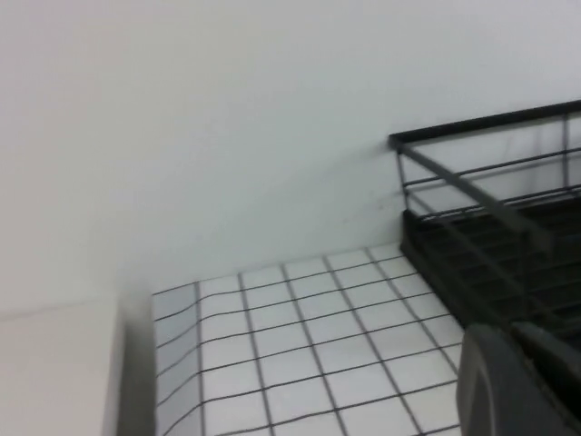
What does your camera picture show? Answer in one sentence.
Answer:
It shows a white surface marked with a grid of dark lines, with a black rack-like frame to the right and a plain pale wall behind.
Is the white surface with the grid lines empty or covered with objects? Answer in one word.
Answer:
Empty
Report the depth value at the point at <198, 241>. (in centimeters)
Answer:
Depth: 49.2 cm.
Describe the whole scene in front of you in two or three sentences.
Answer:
A white surface with dark grid lines sits in the middle, against a plain pale background. On the right is a black frame with rails, and a plain off-white shape fills the lower left. A dark, blurry object pokes in at the bottom right corner, possibly part of the gripper.
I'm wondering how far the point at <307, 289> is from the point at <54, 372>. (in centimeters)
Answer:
Straight line: 20.6 cm.
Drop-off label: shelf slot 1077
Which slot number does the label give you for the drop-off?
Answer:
Slot 1077
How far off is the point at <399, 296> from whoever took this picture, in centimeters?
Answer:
The camera is 45.2 cm from the point at <399, 296>.
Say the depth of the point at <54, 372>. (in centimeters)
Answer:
Approximately 40.5 cm.
